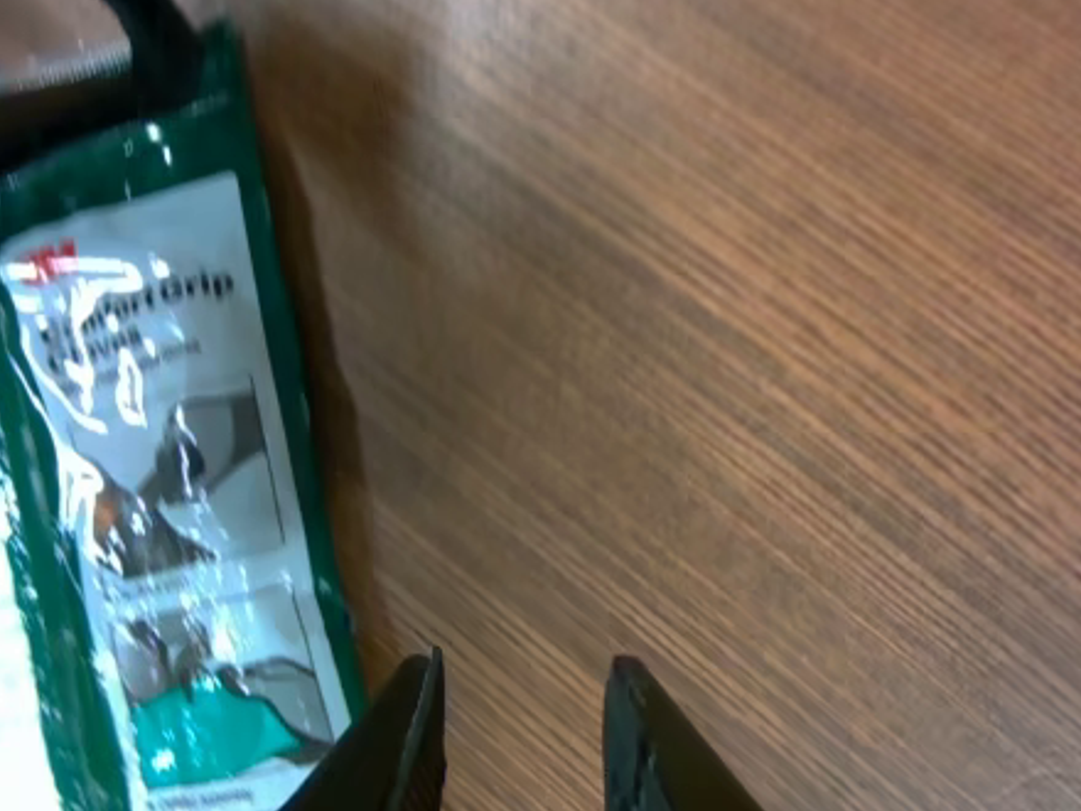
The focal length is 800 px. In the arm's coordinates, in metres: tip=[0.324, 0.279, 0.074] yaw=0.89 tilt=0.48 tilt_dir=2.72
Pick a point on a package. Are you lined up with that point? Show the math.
Package: at (92, 578)
Going straight down, the gripper lands at: (574, 569)
Error right in the picture ≈ -0.111 m
Error up in the picture ≈ -0.004 m
Picture right, in the arm's axes = (cos(yaw), sin(yaw)) = (cos(0.89), sin(0.89)) = (0.629, 0.777)
Picture up, in the arm's axes = (-sin(yaw), cos(yaw)) = (-0.777, 0.629)
Move = error right × picture right + error up × picture up = -0.111 × (0.629, 0.777) + (-0.004) × (-0.777, 0.629) = (-0.067, -0.089) m
Goal = tip + move = (0.324, 0.279) + (-0.067, -0.089) = (0.257, 0.190) m
Length of the move = √((-0.067)² + (-0.089)²) = 0.111 m
Lined up (within 0.02 m)? 0.111 ≥ 0.02, so no
